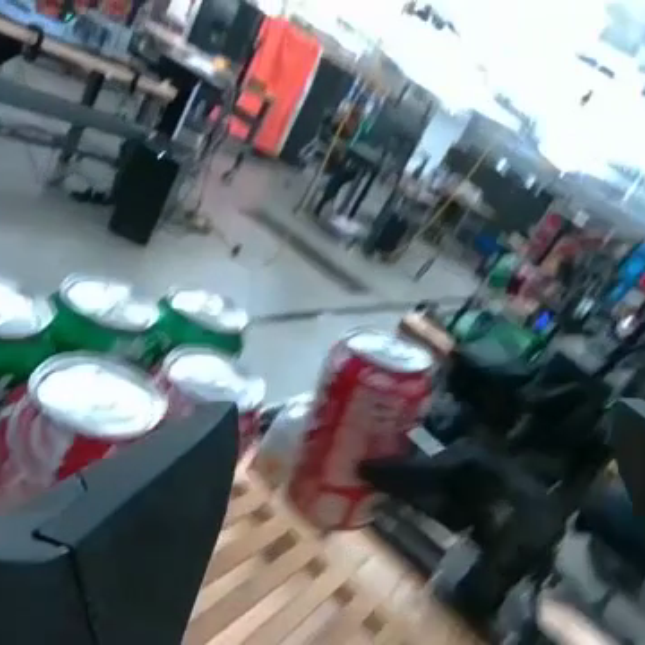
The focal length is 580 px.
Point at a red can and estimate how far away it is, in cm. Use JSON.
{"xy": [201, 377], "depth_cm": 30.0}
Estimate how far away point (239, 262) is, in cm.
394.8
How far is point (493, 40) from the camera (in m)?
4.875
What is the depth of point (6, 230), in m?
2.716
